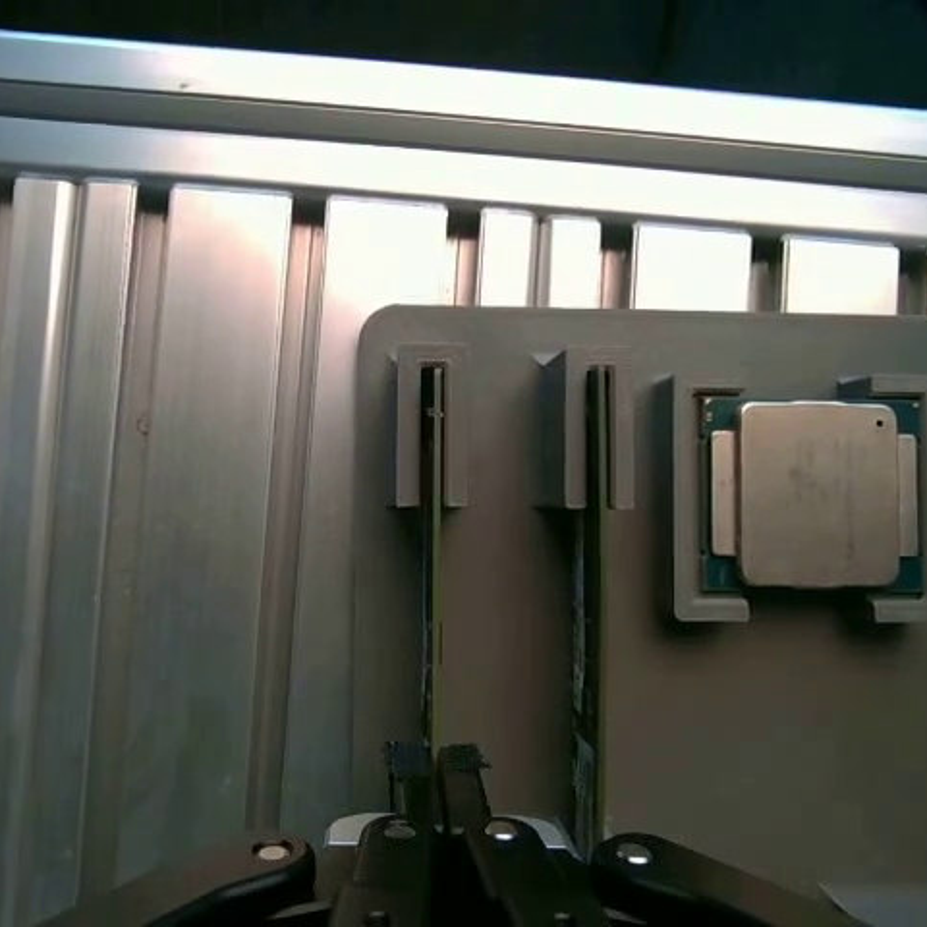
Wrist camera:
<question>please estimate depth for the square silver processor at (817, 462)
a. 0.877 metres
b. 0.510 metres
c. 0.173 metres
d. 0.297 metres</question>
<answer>c.</answer>
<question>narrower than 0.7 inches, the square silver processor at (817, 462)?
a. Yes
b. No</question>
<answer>b.</answer>
